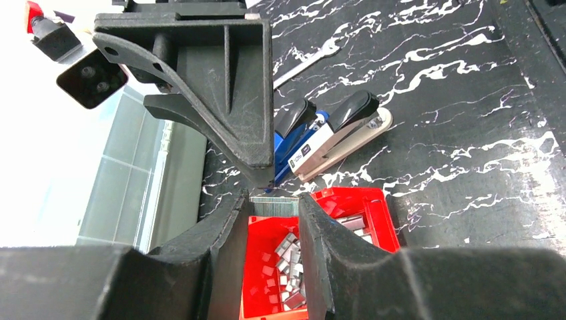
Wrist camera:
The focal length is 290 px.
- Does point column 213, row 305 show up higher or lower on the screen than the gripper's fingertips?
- lower
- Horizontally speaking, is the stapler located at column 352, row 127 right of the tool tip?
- yes
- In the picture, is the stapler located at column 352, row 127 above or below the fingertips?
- above
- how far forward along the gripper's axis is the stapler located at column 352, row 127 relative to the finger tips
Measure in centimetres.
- about 18.8 centimetres
